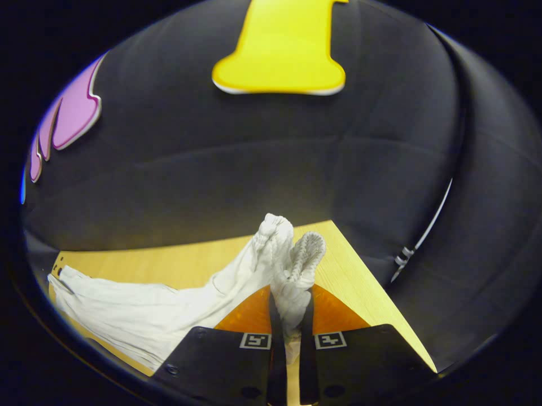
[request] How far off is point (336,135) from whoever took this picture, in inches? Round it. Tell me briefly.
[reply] The camera sees point (336,135) at a depth of 9 inches.
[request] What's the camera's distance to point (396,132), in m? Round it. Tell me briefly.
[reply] The camera is separated from point (396,132) by 0.23 meters.
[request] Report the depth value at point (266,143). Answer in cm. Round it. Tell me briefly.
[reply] The distance from the camera to point (266,143) is 23 centimeters.
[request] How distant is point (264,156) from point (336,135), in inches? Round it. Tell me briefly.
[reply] Going straight from point (336,135) to point (264,156) covers 4 inches.
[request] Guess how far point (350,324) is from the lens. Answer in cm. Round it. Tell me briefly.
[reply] Looking through the camera, point (350,324) is about 6 centimeters away.
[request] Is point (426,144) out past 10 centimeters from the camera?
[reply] yes
